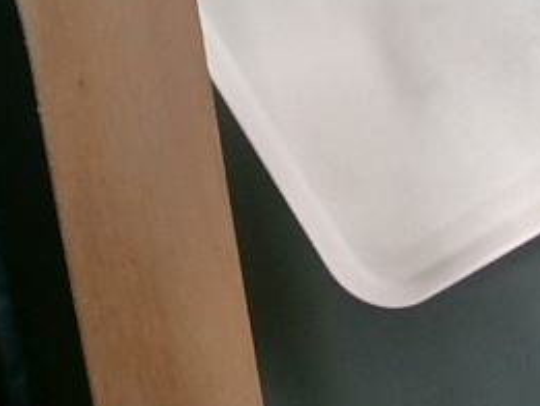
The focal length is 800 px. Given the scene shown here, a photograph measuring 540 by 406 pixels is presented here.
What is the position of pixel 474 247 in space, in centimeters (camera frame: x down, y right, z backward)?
(2.0, 9.1, -34.7)

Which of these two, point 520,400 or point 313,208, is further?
point 313,208

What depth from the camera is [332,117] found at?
36.9 cm

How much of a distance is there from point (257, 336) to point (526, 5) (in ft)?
0.70

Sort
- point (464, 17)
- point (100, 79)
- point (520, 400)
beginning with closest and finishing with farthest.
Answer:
point (100, 79), point (464, 17), point (520, 400)

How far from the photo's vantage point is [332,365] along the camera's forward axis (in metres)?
0.40

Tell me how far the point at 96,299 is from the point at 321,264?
225mm

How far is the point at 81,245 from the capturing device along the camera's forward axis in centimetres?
17.2

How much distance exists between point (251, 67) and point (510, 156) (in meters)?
0.13

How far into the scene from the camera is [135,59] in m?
0.20

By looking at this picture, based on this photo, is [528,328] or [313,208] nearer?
[528,328]

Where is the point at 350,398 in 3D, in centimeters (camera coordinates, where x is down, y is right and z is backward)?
(9.7, 4.1, -39.7)

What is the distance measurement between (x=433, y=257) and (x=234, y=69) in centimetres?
13.1

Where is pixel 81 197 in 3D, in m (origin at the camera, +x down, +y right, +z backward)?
(-0.001, -0.038, -0.174)

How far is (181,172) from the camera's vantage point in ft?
0.67

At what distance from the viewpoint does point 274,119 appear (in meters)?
0.38

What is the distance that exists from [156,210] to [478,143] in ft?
0.61

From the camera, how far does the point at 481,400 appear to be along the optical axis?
1.191 feet

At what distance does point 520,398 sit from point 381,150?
130mm

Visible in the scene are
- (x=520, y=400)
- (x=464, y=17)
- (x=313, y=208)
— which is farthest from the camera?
(x=313, y=208)

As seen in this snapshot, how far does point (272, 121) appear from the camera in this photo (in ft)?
1.26

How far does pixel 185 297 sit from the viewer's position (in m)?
0.20
